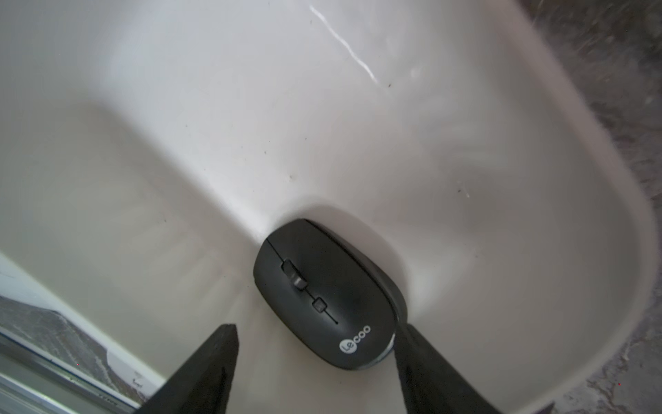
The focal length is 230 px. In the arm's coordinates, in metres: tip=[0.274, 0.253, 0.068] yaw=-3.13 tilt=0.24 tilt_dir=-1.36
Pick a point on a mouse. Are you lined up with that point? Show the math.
Mouse: pixel (322, 297)
Where the gripper would land: (322, 288)
Gap right in the image ≈ 0.001 m
Gap up in the image ≈ -0.005 m
Image right, in the arm's axes = (cos(yaw), sin(yaw)) = (cos(-3.13), sin(-3.13)) = (-1.000, -0.012)
Image up, in the arm's axes = (-sin(yaw), cos(yaw)) = (0.012, -1.000)
Move = gap right × image right + gap up × image up = 0.001 × (-1.000, -0.012) + (-0.005) × (0.012, -1.000) = (-0.001, 0.005) m
Goal = tip + move = (0.274, 0.253) + (-0.001, 0.005) = (0.273, 0.258) m
Distance to move = √((-0.001)² + 0.005²) = 0.005 m
Lined up (within 0.02 m)? 0.005 < 0.02, so yes
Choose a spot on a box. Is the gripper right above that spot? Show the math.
Box: pixel (180, 107)
Where the gripper would land: (322, 288)
Gap right in the image ≈ -0.082 m
Gap up in the image ≈ 0.090 m
Image right, in the arm's axes = (cos(yaw), sin(yaw)) = (cos(-3.13), sin(-3.13)) = (-1.000, -0.012)
Image up, in the arm's axes = (-sin(yaw), cos(yaw)) = (0.012, -1.000)
Move = gap right × image right + gap up × image up = -0.082 × (-1.000, -0.012) + 0.090 × (0.012, -1.000) = (0.083, -0.089) m
Goal = tip + move = (0.274, 0.253) + (0.083, -0.089) = (0.357, 0.164) m
Distance to move = √(0.083² + (-0.089)²) = 0.122 m
Lined up (within 0.02 m)? 0.122 ≥ 0.02, so no
